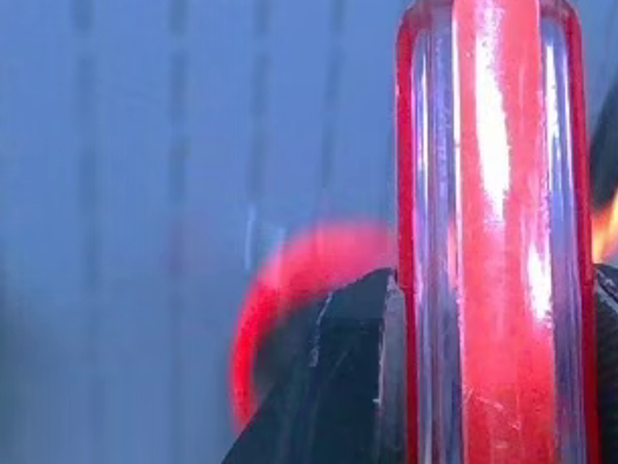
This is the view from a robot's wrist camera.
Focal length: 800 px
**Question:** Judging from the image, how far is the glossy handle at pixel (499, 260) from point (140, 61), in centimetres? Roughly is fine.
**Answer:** Close to 17 cm.

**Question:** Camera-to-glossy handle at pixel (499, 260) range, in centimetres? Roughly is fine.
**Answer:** I'd say 8 cm.

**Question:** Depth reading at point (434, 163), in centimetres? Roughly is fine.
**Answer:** The depth is 9 cm.

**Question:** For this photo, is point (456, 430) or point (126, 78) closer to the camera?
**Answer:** The nearer one is point (456, 430).

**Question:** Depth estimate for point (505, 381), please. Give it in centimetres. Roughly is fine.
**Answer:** It's roughly 8 cm from the lens.

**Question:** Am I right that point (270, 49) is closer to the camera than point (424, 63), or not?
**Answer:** nope

